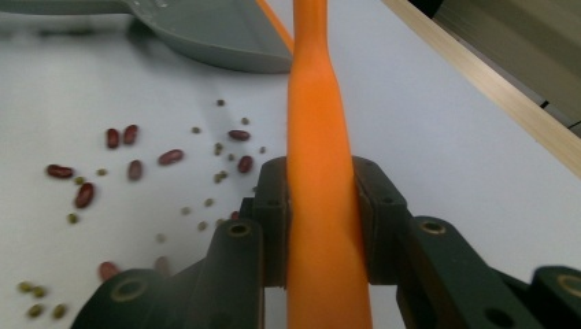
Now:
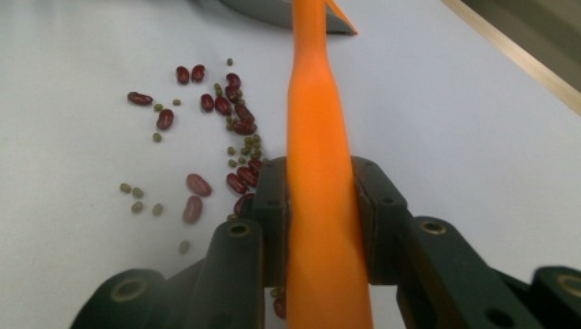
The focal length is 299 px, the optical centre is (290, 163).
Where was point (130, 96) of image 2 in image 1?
[49, 169]
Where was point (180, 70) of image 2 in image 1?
[109, 133]
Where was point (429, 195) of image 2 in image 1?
hidden
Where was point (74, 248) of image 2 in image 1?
out of view
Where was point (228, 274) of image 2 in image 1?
on the gripper
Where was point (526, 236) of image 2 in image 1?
hidden
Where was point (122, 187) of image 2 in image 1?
[21, 287]
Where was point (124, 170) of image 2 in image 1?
[28, 264]
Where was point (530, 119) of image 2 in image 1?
[493, 156]
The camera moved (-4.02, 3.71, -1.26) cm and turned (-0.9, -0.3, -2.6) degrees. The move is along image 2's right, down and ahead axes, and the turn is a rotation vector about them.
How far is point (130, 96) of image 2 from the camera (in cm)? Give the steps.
Same point in image 1: (49, 169)
Lens distortion: small
Without the rotation = (49, 169) rotated by (0.9, 0.3, 2.6) degrees = (52, 153)
Parallax in x = 52 - 130 = -78 px
Pixels from centre = 52 - 290 = -238 px
Depth = (focal length × move right - pixels from centre × move ahead) / parallax = (299 × (-4.02) - (-238) × (-1.26)) / (-78) = (-1201.98 - 299.88) / (-78) = -1501.86 / (-78) = 19.3 cm
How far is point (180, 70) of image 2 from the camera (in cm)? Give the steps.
Same point in image 1: (109, 133)
Lens distortion: small
Without the rotation = (109, 133) rotated by (0.9, 0.3, 2.6) degrees = (112, 120)
Parallax in x = 112 - 180 = -68 px
Pixels from centre = 112 - 290 = -178 px
Depth = (focal length × move right - pixels from centre × move ahead) / parallax = (299 × (-4.02) - (-178) × (-1.26)) / (-68) = (-1201.98 - 224.28) / (-68) = -1426.26 / (-68) = 21.0 cm
